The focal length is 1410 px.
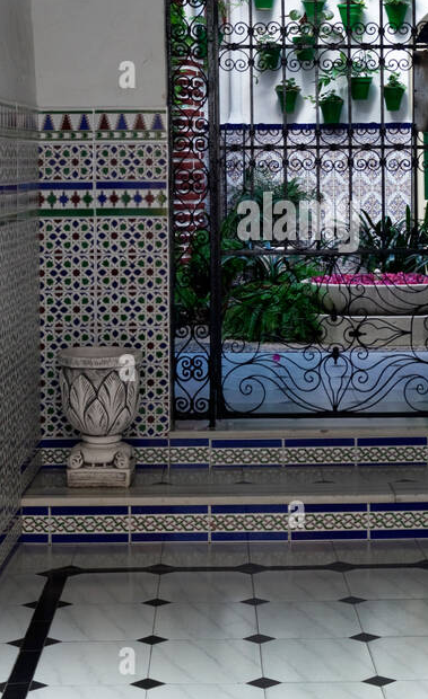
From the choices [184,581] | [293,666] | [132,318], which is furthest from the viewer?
[132,318]

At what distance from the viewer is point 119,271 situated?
6.54m

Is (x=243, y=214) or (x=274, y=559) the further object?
(x=243, y=214)

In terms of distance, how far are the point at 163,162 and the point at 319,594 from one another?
2220 mm

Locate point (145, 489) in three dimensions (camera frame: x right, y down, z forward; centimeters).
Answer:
(-29, 60, 609)

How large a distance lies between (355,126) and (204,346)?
1.29 metres

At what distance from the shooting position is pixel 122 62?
6476 millimetres

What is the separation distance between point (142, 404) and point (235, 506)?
2.67ft

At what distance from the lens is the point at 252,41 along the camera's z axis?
22.0ft

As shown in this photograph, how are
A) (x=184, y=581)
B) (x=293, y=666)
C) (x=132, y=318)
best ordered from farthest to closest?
(x=132, y=318) > (x=184, y=581) > (x=293, y=666)

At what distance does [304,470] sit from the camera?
6.46 metres

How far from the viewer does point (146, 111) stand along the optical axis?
6477mm

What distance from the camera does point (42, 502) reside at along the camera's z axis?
5.95 meters

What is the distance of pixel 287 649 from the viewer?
15.4 ft

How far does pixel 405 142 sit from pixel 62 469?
2273 mm

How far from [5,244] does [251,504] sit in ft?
4.88

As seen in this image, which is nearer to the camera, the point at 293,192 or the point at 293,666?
the point at 293,666

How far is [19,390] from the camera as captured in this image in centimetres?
597

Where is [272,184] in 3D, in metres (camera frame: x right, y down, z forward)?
(0.29, -0.82, 6.91)

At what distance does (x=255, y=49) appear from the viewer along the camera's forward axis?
22.0ft

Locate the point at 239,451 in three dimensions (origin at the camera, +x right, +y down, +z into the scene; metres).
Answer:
(0.12, 0.47, 6.53)

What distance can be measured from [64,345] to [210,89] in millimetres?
1400

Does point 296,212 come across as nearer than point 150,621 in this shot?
No
